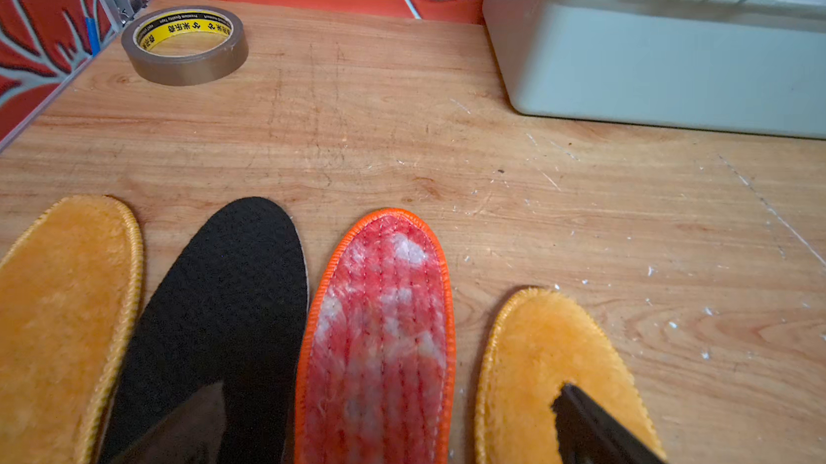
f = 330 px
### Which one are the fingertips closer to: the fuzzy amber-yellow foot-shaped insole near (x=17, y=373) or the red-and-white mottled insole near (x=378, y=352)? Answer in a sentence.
From the fingertips, the nearer of the fuzzy amber-yellow foot-shaped insole near (x=17, y=373) and the red-and-white mottled insole near (x=378, y=352) is the red-and-white mottled insole.

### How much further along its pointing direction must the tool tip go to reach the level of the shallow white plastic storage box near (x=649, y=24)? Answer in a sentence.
The gripper's remaining advance to be level with the shallow white plastic storage box near (x=649, y=24) is 0.17 metres.

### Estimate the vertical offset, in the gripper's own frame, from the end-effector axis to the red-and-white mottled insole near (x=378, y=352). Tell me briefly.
Shift 0.04 metres down.

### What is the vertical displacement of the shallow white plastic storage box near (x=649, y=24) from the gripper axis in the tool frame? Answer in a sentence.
For the arm to point straight at the shallow white plastic storage box near (x=649, y=24), its up/down shift in the gripper's own frame is 0.09 metres up.

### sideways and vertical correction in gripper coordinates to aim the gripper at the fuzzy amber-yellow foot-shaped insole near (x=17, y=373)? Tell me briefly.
The gripper should go 0.16 metres left and 0.04 metres down.

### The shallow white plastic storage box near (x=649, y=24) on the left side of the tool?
no

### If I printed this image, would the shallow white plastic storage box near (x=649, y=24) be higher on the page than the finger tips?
Yes.

